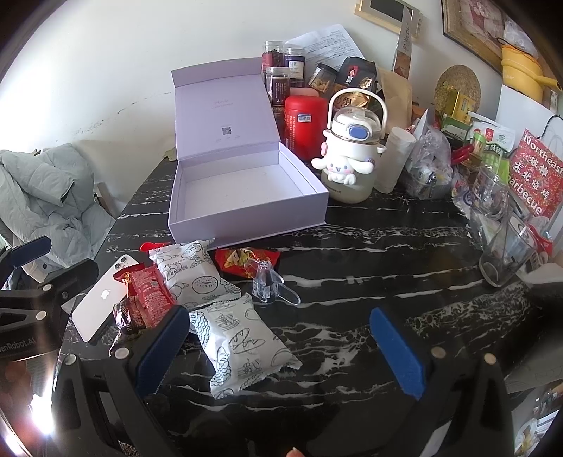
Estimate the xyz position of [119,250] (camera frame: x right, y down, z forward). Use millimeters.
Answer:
(-273, 11, 294)

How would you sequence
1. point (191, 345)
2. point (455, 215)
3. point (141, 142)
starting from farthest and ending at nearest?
point (141, 142), point (455, 215), point (191, 345)

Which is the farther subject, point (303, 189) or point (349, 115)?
point (303, 189)

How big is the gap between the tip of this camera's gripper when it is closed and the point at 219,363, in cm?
7.9

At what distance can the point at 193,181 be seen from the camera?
425 millimetres

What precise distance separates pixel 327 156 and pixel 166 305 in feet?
0.998

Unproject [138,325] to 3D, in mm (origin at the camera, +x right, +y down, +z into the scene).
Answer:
(-134, 79, 164)

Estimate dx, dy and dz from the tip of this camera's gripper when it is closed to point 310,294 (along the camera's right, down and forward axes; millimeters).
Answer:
(35, 24, 117)

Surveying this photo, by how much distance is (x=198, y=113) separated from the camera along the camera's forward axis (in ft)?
1.307

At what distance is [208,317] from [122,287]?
0.564 ft

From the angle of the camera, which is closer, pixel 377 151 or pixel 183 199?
pixel 377 151

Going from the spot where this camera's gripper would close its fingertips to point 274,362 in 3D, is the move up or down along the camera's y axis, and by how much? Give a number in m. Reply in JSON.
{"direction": "down", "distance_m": 0.061}

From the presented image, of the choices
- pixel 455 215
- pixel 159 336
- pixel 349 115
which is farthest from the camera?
pixel 455 215

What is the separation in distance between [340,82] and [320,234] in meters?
0.421

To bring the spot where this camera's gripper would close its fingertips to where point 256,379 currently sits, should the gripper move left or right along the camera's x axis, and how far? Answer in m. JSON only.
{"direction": "left", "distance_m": 0.021}

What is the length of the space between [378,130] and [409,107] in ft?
0.980

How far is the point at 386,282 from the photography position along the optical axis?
0.254m

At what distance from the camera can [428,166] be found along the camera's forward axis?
328mm

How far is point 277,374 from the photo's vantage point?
182 millimetres

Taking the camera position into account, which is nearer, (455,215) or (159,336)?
(159,336)

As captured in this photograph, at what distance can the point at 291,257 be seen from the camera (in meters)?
0.288

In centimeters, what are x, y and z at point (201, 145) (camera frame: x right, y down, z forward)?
(-16.4, -20.6, 39.8)

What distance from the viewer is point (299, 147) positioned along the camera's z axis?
46.5cm

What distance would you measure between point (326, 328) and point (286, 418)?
0.105 m

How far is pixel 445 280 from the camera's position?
9.85 inches

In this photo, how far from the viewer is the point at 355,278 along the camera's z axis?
0.859 ft

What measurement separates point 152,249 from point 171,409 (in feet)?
0.632
